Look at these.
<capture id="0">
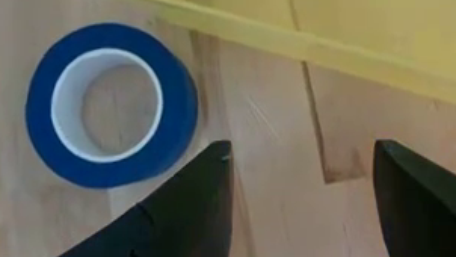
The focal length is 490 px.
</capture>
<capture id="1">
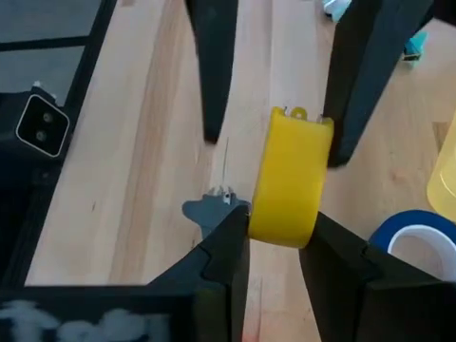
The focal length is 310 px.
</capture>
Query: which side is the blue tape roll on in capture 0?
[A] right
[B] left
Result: [B] left
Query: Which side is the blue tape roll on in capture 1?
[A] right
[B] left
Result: [A] right
